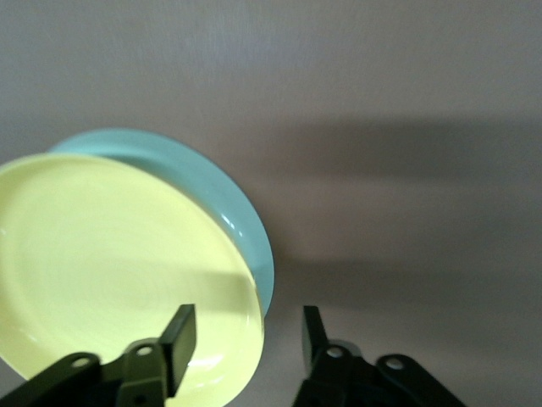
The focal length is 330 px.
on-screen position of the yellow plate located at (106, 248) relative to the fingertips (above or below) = above
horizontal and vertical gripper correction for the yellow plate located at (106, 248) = left 91 mm and up 29 mm
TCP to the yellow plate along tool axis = 39 mm
